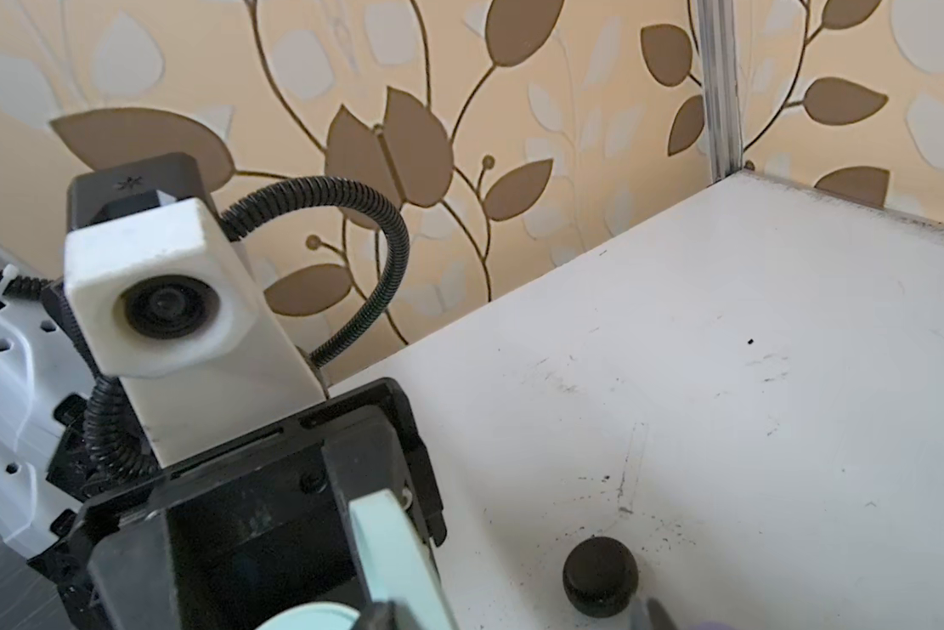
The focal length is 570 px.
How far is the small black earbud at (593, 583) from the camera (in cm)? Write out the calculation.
Real size ≈ 4.8 cm
Edges: (572, 605), (628, 549)
Apparent size = √((628 - 572)² + (605 - 549)²) = 79 px
Distance = focal length · real size / apparent size = 570 · 4.8 / 79 = 34.6 cm
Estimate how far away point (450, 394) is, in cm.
58.9
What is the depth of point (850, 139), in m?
0.678
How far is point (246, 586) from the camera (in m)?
0.177
